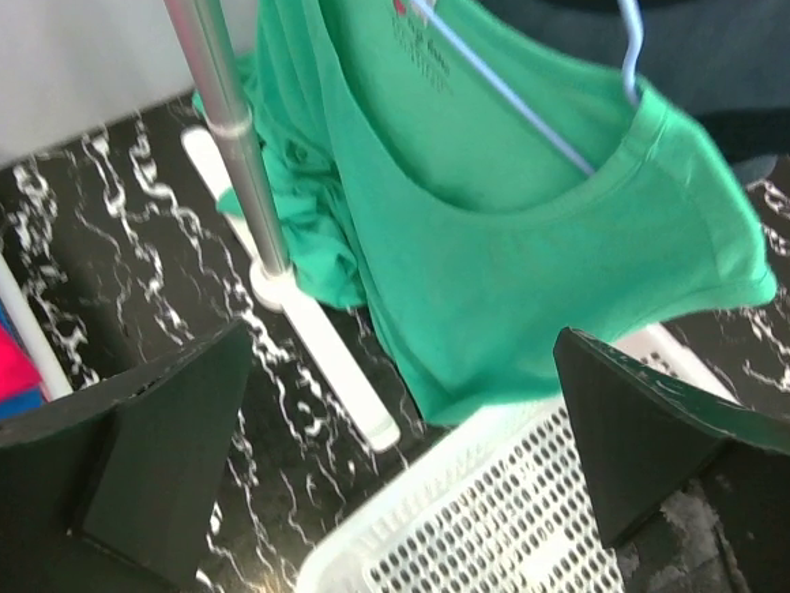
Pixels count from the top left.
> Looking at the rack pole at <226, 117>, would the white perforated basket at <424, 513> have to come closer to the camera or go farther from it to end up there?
Closer.
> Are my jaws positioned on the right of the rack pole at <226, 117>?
Yes.
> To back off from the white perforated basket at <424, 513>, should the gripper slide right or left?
Left.
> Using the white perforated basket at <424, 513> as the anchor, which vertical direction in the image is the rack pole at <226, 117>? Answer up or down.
Up.
